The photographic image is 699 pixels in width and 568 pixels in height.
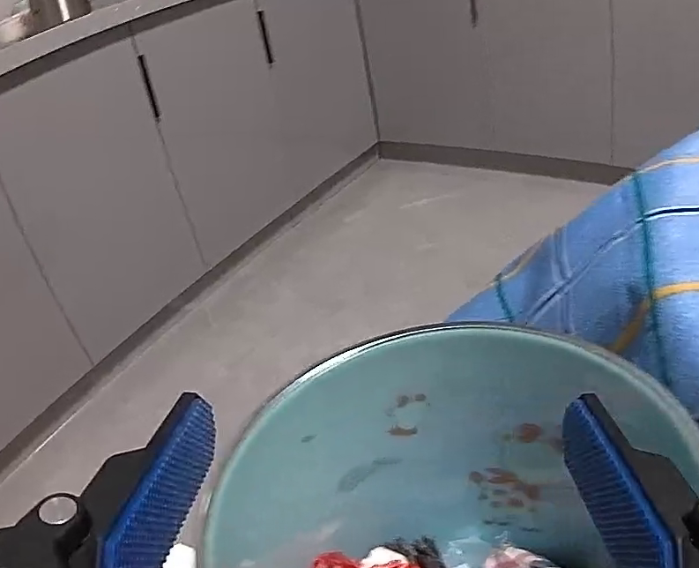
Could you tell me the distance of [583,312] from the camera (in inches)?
12.84

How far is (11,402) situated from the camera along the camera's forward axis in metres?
0.977

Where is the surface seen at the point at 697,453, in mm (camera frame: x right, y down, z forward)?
(144, 73, 186)

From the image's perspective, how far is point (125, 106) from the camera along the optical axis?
3.493 feet

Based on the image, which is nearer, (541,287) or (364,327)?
(541,287)

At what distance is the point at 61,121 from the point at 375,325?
810mm

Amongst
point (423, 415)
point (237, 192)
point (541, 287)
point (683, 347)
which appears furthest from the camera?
point (237, 192)

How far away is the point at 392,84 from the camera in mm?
1734

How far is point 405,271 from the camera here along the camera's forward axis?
4.510ft

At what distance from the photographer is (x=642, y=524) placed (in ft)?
0.240

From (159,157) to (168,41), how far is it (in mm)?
268

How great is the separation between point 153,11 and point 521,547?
3.898 ft

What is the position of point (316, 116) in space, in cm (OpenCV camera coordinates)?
(-10.6, -50.5, 159.9)

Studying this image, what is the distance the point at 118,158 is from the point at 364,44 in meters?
0.977

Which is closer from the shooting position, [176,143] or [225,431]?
[225,431]

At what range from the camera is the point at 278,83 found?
1431 mm

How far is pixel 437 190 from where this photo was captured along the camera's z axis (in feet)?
5.530
